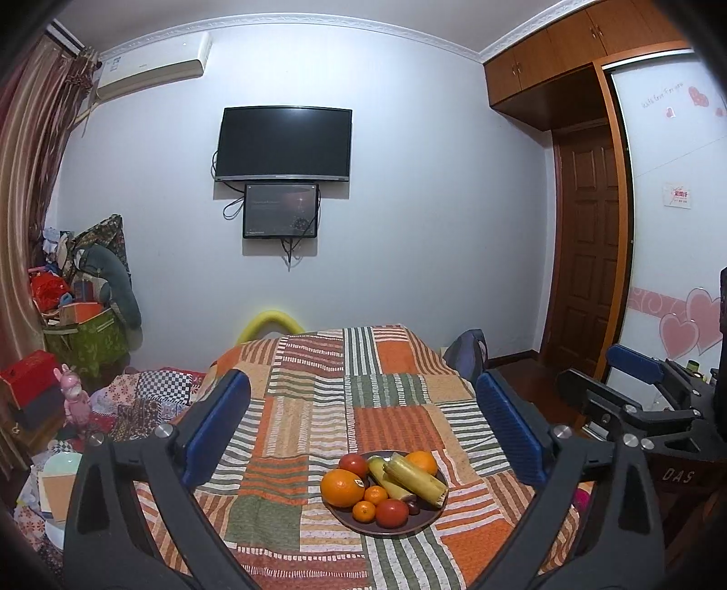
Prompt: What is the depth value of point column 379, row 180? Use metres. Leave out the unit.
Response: 1.53

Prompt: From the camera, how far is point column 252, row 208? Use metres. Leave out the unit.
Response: 1.31

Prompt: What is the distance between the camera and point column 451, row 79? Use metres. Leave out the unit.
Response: 1.49

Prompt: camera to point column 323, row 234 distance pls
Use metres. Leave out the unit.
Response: 1.52

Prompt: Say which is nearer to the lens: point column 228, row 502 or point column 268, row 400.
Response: point column 228, row 502

